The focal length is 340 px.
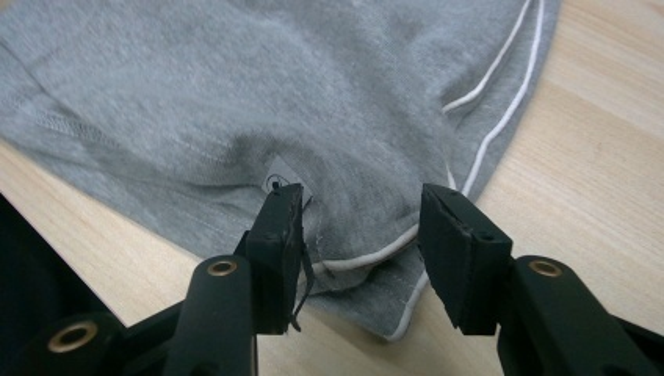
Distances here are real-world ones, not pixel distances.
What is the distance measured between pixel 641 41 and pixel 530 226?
11.0cm

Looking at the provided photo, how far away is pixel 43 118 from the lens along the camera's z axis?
0.144m

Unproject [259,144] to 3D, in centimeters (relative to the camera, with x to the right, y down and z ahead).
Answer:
(-2.7, -1.6, 12.6)

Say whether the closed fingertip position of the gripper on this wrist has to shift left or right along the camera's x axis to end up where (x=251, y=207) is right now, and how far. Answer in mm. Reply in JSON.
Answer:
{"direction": "left", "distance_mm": 38}

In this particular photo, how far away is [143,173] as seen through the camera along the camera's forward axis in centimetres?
13.0

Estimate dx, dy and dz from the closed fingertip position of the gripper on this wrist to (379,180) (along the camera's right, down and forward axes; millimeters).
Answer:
(8, -9, 5)

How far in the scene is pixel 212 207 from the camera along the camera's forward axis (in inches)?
4.94

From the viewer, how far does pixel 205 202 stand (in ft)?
0.414

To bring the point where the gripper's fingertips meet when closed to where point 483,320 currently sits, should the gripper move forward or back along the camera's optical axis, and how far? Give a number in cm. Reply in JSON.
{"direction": "back", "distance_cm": 4.1}

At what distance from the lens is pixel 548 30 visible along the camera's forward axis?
0.161 m

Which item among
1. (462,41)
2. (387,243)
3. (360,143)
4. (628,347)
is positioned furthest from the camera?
(462,41)

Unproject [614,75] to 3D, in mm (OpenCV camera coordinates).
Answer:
(127, -50, 151)

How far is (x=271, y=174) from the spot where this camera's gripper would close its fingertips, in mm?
37

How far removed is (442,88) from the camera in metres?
0.140

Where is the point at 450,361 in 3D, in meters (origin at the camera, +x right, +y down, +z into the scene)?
(0.041, 0.060, 0.118)

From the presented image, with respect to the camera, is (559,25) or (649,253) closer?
(649,253)

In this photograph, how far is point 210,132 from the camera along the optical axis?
121mm

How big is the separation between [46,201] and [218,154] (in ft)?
0.284

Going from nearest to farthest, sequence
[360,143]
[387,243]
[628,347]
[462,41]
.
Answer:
[628,347] < [387,243] < [360,143] < [462,41]

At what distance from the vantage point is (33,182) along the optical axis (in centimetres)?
14.6

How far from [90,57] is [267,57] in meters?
0.086

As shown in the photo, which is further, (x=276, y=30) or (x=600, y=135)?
(x=276, y=30)

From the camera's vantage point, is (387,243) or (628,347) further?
(387,243)

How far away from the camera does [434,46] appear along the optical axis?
154 millimetres

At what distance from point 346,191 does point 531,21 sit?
13.1 centimetres

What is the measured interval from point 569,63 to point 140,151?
0.188m
